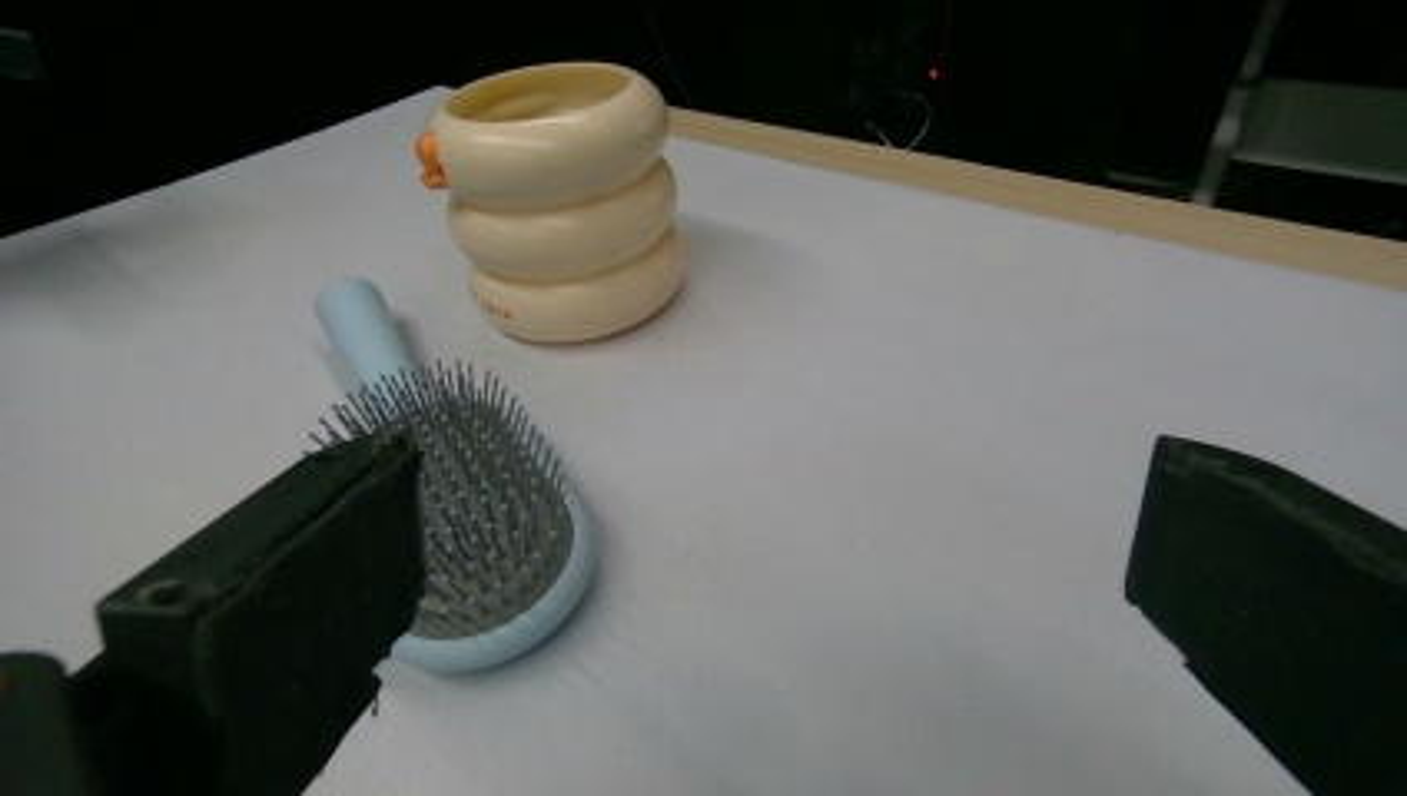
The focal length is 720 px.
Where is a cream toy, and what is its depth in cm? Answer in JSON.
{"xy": [539, 144], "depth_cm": 26.6}
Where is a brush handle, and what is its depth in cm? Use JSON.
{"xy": [360, 323], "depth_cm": 31.2}
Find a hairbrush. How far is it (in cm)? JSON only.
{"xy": [506, 522], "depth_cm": 20.7}
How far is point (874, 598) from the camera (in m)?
0.212
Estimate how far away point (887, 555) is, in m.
0.223
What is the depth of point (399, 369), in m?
0.290
